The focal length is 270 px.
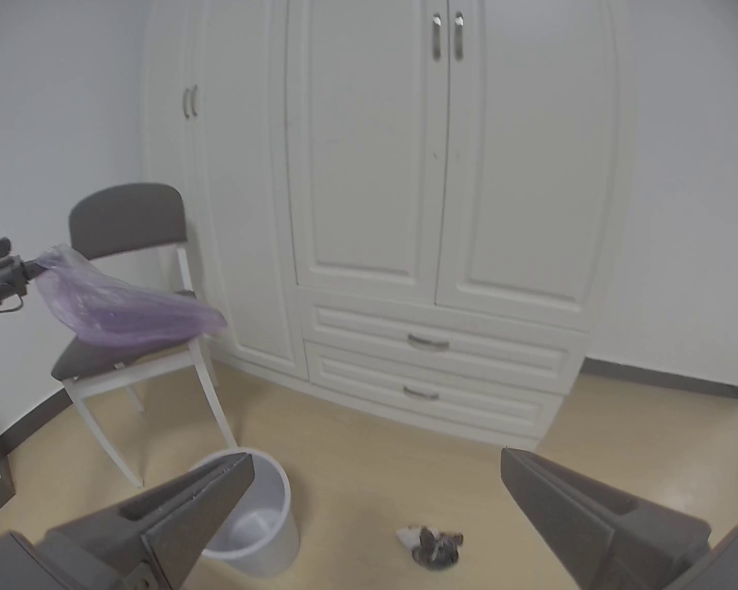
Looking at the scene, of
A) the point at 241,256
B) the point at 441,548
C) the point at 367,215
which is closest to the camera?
the point at 441,548

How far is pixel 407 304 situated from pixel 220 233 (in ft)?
2.151

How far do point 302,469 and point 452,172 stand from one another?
33.54 inches

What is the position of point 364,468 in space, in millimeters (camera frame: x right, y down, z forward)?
(-14, 494, 667)

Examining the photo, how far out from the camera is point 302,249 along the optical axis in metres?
0.725

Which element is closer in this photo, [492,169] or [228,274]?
[492,169]

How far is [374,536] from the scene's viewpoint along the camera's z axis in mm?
477

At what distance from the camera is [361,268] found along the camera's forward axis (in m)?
0.684

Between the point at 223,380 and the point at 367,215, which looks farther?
the point at 223,380

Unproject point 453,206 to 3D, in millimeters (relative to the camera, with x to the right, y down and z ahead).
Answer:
(180, -192, 549)

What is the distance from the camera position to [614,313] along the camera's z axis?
0.922 meters

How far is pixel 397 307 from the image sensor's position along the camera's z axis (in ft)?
2.213

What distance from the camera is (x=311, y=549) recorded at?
441 millimetres

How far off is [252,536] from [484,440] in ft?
2.367

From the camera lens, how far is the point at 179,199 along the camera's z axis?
2.373ft

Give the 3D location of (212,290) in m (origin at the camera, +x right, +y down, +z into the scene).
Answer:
(-0.603, -0.027, 0.941)

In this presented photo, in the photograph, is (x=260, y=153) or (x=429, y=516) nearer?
(x=429, y=516)

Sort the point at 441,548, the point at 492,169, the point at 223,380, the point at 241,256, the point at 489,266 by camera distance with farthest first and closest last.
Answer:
the point at 223,380, the point at 241,256, the point at 489,266, the point at 492,169, the point at 441,548

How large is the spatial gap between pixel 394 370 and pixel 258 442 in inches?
19.67

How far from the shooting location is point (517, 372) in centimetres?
60.3

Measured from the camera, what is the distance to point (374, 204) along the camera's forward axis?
24.03 inches

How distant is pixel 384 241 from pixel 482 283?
247 mm

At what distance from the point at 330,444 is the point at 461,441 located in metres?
0.421
